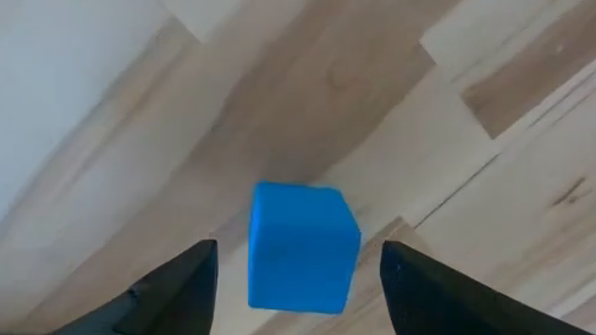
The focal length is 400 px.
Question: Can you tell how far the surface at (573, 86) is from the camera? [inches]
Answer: 5.4 inches

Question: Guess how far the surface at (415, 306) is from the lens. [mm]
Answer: 88 millimeters

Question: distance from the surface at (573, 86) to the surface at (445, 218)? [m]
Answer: 0.059 meters

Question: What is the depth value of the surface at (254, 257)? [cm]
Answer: 11.2 centimeters

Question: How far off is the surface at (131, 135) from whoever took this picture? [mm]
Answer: 127 millimeters

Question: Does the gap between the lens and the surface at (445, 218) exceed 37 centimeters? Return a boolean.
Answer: False

